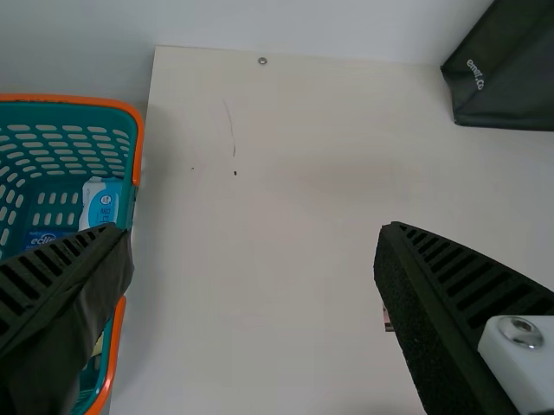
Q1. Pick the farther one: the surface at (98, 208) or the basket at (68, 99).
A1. surface at (98, 208)

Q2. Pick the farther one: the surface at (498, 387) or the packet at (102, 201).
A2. packet at (102, 201)

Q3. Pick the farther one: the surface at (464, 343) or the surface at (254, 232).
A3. surface at (254, 232)

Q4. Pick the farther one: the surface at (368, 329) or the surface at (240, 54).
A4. surface at (240, 54)

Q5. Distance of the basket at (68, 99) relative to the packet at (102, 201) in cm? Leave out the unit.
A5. 15.8

